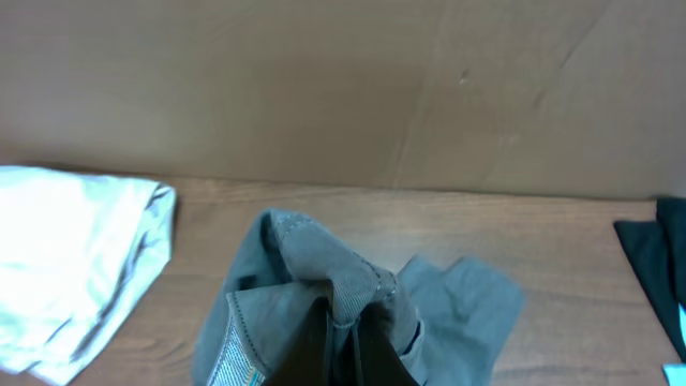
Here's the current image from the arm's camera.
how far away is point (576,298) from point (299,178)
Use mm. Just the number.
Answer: 448
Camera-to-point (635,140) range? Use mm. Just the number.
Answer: 454
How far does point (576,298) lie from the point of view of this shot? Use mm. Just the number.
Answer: 496
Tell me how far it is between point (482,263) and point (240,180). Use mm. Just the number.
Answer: 406
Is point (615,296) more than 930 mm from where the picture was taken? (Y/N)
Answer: N
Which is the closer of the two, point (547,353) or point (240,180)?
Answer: point (547,353)
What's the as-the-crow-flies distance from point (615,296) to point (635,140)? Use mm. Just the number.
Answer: 223
